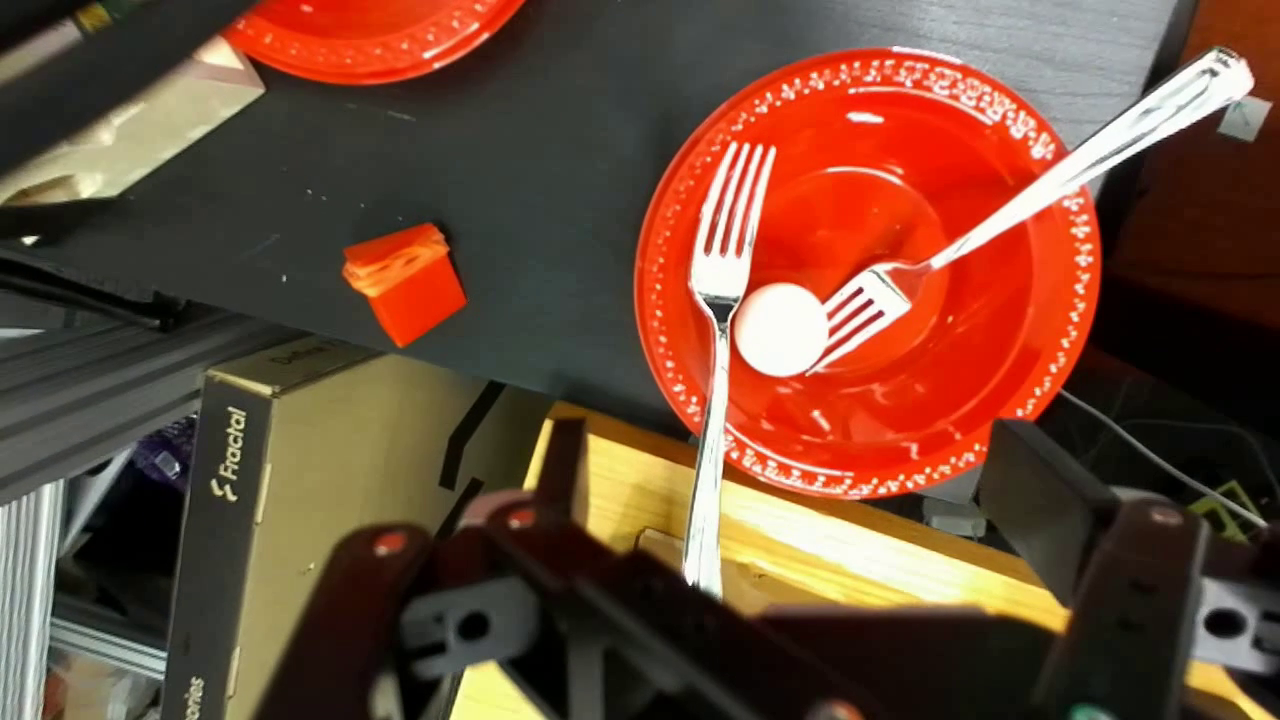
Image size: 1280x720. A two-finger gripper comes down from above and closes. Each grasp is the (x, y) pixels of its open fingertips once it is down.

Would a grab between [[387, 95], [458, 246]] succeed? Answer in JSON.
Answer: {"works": false, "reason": "slips"}

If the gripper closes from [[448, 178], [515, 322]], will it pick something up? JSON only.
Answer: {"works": false, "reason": "misses"}

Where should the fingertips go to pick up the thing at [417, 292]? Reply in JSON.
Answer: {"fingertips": [[373, 212], [442, 352]]}

